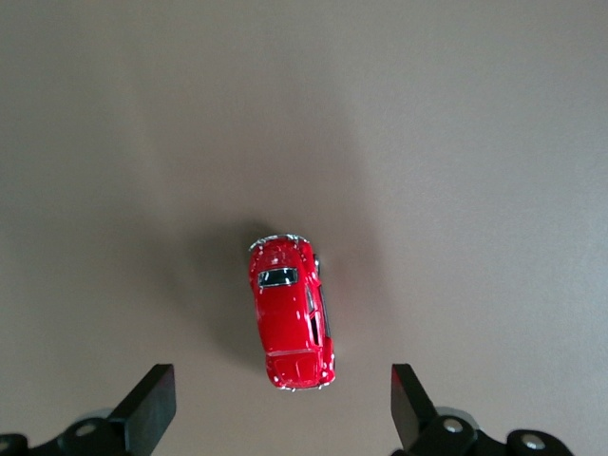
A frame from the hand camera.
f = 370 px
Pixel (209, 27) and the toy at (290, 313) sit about 0.190 meters from each other.
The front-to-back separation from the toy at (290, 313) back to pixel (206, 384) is 0.053 meters.
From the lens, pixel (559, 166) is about 0.225 meters away.
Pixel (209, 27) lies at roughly 0.235 meters from the camera.
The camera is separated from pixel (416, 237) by 0.244 meters.
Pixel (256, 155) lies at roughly 0.246 meters from the camera.
